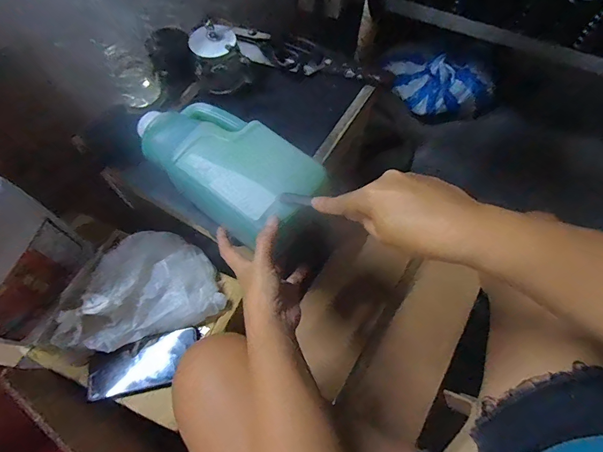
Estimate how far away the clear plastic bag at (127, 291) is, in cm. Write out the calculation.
Edges: (49, 341), (220, 288)
Actual size ≈ 27.2 cm
Size in pixels = sqrt((220 - 49)^2 + (341 - 288)^2) = 179 px
Focal length ≈ 360 px
Distance from the camera = focal length * actual size / size in pixels = 360 * 27.2 / 179 = 54.7 cm
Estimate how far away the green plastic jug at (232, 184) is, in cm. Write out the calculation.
Edges: (149, 111), (286, 220)
Actual size ≈ 22.2 cm
Size in pixels = sqrt((286 - 149)^2 + (220 - 111)^2) = 175 px
Distance from the camera = focal length * actual size / size in pixels = 360 * 22.2 / 175 = 45.7 cm
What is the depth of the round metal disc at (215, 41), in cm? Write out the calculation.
Edges: (187, 41), (236, 40)
Actual size ≈ 7.2 cm
Size in pixels = sqrt((236 - 187)^2 + (41 - 40)^2) = 49 px
Distance from the camera = focal length * actual size / size in pixels = 360 * 7.2 / 49 = 52.9 cm
